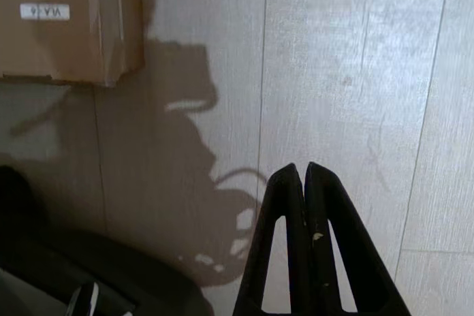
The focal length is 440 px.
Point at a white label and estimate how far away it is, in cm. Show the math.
Position in the image: (33, 9)
Endpoints: (20, 11), (69, 11)
Span in pixels = 69 - 20 = 49 px
Real span ~ 4.1 cm
Distance = focal length * real span / span in pixels = 440 * 4.1 / 49 = 36.8 cm
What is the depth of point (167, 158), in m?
0.574
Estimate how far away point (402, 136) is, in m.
0.568
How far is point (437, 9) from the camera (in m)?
0.512
